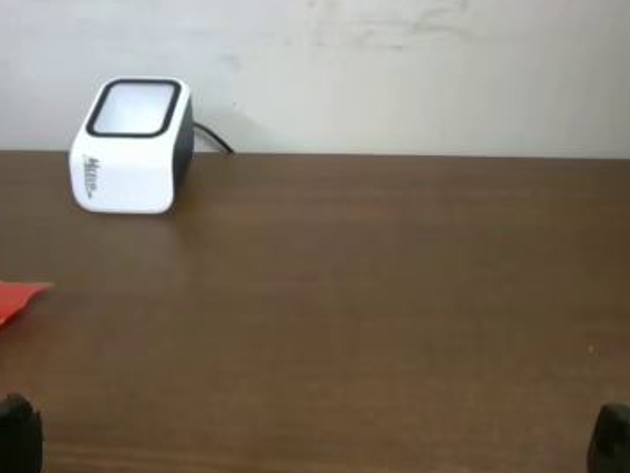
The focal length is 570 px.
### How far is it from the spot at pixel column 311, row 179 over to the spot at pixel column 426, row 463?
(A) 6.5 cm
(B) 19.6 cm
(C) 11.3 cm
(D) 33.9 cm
(D) 33.9 cm

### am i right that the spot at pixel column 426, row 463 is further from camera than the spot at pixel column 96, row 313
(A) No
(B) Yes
(A) No

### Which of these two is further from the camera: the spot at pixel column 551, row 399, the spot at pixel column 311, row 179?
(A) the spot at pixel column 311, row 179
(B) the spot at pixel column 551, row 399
(A) the spot at pixel column 311, row 179

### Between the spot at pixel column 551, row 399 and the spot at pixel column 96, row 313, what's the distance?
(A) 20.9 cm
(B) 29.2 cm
(B) 29.2 cm

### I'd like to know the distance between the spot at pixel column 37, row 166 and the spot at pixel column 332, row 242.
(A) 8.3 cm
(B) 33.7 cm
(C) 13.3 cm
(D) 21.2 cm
(B) 33.7 cm

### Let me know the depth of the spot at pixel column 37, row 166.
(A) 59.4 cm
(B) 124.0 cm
(A) 59.4 cm

